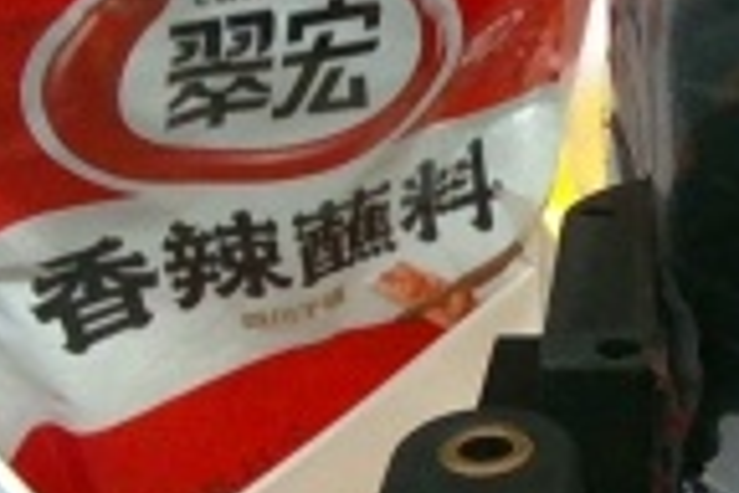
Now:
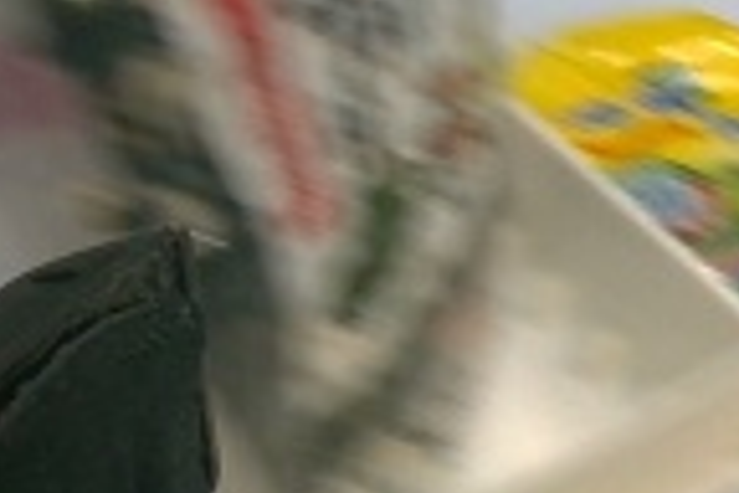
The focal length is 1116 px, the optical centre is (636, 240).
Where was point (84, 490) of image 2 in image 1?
on the gripper
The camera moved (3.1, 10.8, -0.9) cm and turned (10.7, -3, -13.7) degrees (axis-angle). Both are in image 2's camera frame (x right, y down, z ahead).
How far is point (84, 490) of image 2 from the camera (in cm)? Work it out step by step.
Same point in image 1: it moves with the camera, so can't triangulate
Depth ≈ 7.1 cm
